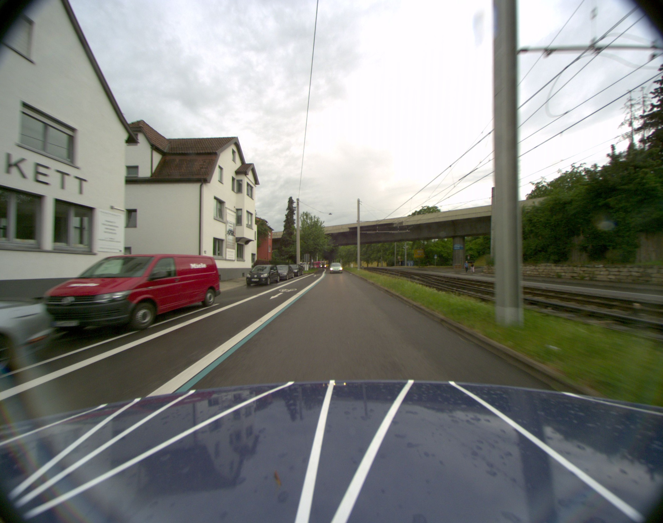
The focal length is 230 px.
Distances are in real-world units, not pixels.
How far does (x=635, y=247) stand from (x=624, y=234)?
1116mm

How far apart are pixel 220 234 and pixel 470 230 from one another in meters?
41.6

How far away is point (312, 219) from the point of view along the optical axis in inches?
1513

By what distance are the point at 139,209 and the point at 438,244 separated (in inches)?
2544

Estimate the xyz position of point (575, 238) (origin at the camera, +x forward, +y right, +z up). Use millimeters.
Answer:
(21617, 22518, 2363)

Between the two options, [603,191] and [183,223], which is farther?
[603,191]

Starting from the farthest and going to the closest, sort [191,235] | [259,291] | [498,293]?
1. [191,235]
2. [259,291]
3. [498,293]

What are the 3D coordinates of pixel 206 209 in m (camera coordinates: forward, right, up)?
(16.75, -9.10, 3.94)

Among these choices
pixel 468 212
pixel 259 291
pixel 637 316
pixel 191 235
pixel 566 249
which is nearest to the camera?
pixel 637 316

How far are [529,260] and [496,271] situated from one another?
26995mm

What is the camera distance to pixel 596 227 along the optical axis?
18966 millimetres

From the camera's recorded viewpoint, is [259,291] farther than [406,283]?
Yes

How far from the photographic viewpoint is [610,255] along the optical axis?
18.6 metres

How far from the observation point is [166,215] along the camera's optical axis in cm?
1653

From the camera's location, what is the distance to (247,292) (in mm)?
13936

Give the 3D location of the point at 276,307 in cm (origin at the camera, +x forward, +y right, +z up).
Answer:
(896, -217, -168)

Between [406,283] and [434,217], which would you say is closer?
[406,283]

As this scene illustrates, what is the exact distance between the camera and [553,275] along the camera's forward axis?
21.8 meters

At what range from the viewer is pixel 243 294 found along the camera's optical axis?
12732mm

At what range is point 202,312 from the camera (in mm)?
8254

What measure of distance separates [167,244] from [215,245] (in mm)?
4070

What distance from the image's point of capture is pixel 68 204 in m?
8.37

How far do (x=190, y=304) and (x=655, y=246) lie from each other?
29.0m
